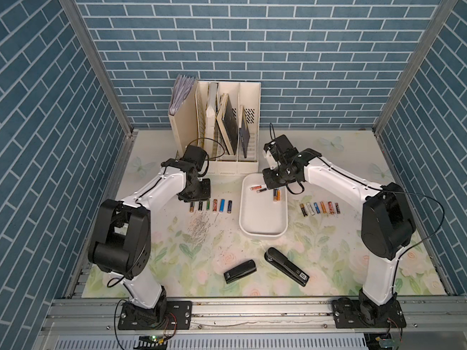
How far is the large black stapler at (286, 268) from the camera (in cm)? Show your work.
Edges: (265, 251), (308, 284)
Physical span ~ 15.8 cm
Span in the image = sqrt((308 - 265)**2 + (284 - 251)**2) = 54 px
Focal length ~ 260 px
Distance = focal length * physical span / span in the image = 260 * 15.8 / 54 = 76.1 cm
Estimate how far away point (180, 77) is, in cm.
99.1
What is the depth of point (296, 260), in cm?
85.7
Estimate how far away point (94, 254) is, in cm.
47.8
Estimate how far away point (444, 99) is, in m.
0.87
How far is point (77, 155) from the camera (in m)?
0.89
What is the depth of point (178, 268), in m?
0.84
